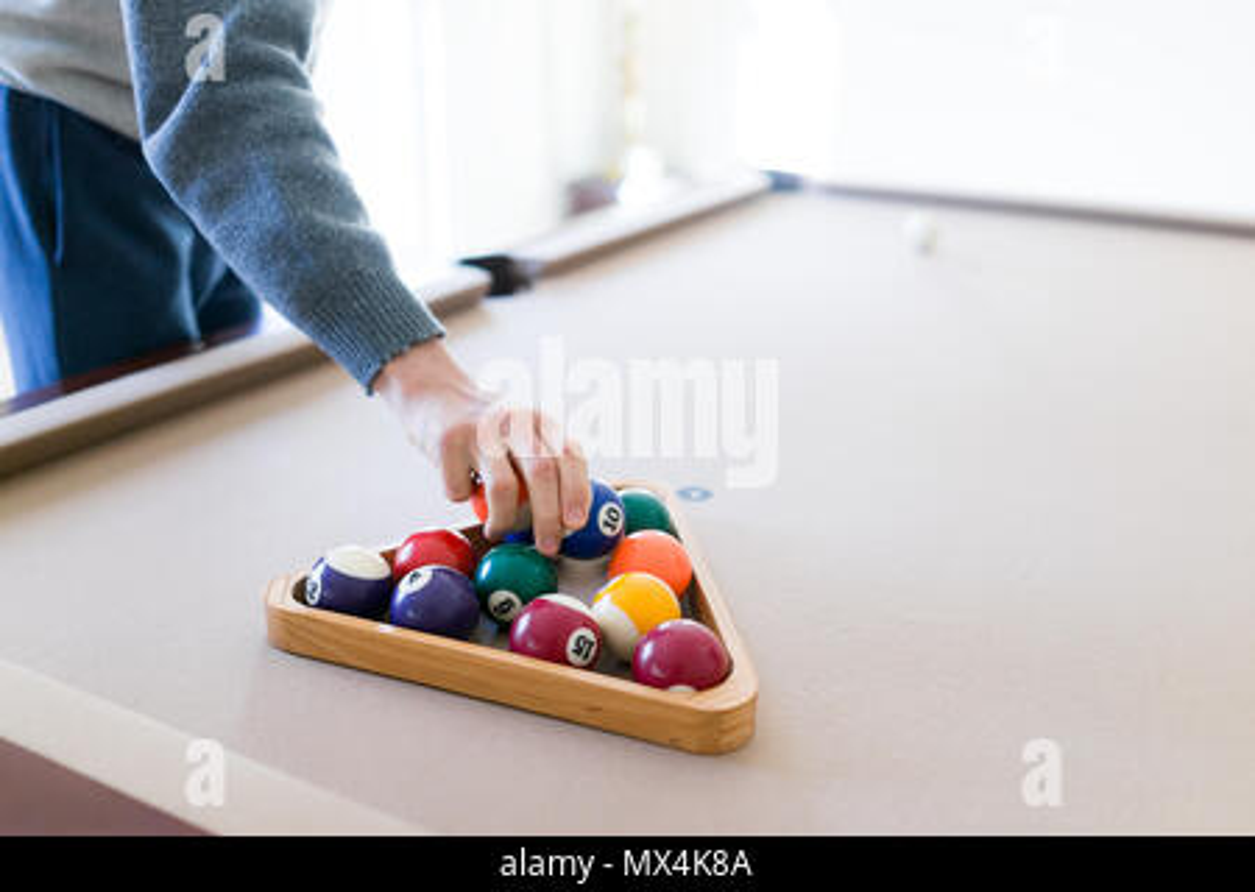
Query: I want to know how far the orange billiard ball at column 653, row 558 is from the camera. (Unit: m)
Result: 1.20
Query: In this picture, how far from the camera is the ribbed cuff (m)?
Result: 1.25
Query: I want to know how far the green billiard ball at column 511, row 581 is from the camera. (Unit: m)
Result: 1.17
Query: What's the camera's distance to the billiard ball at column 681, row 656 (m)?
Result: 1.08
Query: Find the depth of the wooden triangle rack. (Unit: m)
Result: 1.07
